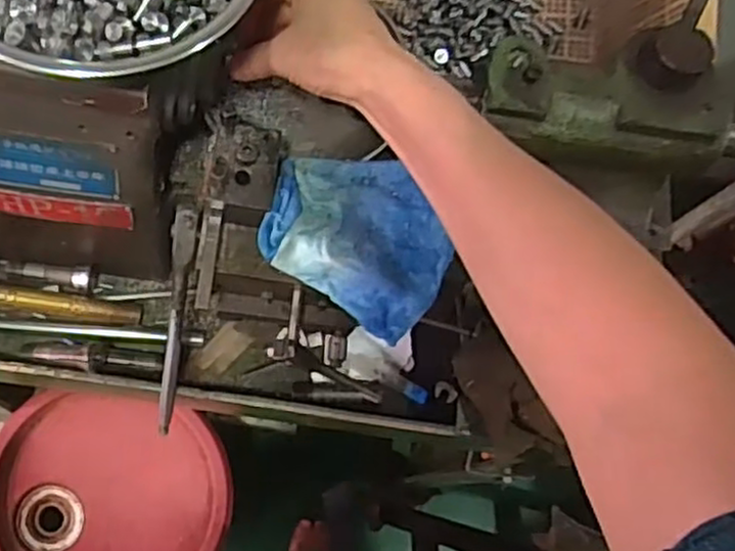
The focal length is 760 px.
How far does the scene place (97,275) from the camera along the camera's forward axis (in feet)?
2.080

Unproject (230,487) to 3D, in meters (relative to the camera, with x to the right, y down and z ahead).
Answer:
(-0.168, 0.258, 0.892)

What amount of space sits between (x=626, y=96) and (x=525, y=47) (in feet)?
0.220

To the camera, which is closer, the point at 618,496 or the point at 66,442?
the point at 618,496

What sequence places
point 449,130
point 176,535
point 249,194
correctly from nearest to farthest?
point 449,130
point 249,194
point 176,535

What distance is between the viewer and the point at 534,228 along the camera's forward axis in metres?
0.345

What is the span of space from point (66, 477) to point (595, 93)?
72.3 centimetres

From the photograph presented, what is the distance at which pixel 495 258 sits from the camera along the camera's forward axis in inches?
14.20

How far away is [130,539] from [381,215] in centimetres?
61.1

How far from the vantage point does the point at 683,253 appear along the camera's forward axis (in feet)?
3.963

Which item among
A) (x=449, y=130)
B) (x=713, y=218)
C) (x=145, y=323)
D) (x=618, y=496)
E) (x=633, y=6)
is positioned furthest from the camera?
(x=713, y=218)

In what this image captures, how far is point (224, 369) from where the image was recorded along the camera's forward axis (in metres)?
0.634

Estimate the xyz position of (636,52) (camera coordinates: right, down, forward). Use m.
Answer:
(0.156, -0.133, 0.507)

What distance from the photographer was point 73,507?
2.842 ft

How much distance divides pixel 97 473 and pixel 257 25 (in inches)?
25.09

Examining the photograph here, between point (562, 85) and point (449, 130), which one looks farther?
point (562, 85)

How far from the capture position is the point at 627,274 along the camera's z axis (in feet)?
1.048

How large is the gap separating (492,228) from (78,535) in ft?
2.386

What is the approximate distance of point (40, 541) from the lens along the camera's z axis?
2.763 feet

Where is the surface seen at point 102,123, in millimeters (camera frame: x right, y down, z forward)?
(-161, -92, 444)

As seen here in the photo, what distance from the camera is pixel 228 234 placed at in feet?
1.500

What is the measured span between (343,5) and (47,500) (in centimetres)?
71.5

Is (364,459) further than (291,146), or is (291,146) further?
(364,459)
